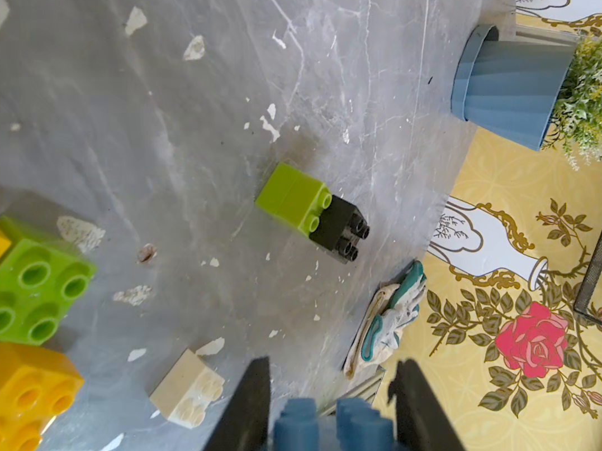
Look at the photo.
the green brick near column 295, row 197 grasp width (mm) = 40
